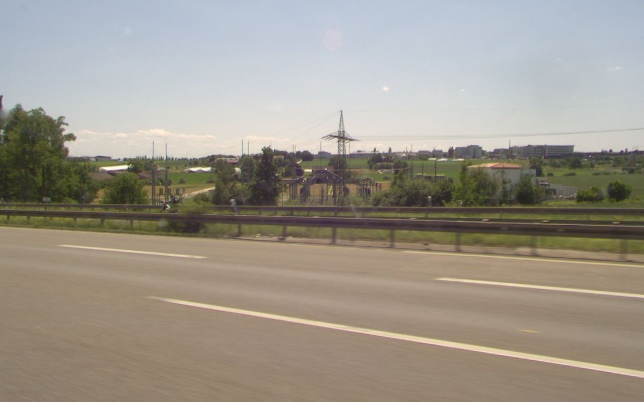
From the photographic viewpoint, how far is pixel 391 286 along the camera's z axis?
847cm

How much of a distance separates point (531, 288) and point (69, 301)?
23.1 feet

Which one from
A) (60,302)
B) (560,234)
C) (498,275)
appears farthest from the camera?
(560,234)

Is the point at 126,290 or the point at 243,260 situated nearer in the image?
the point at 126,290

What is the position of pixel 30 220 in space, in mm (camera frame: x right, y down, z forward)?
(-14149, 926, 24943)

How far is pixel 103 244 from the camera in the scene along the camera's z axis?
15621 mm

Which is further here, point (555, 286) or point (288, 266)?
point (288, 266)

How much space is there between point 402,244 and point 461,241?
1.90 meters

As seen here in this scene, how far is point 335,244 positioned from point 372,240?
74.2 inches

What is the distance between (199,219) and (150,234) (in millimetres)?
1990

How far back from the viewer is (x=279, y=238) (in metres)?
17.5

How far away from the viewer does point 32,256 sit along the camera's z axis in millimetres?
12405

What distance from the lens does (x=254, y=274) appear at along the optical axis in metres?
9.83

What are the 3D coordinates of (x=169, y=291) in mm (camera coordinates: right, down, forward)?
(-2367, 1349, 7995)

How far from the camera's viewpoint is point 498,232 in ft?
44.1

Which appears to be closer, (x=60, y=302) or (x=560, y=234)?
(x=60, y=302)

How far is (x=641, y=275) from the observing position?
9750mm

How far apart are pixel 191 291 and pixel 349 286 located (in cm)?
253

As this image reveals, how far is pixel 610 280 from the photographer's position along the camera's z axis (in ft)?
30.1

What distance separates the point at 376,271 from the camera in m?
10.2

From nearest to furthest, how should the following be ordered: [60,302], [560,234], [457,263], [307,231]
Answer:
[60,302]
[457,263]
[560,234]
[307,231]

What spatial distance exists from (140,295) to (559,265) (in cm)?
852

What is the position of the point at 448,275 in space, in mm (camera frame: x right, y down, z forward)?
(2375, 1335, 9647)
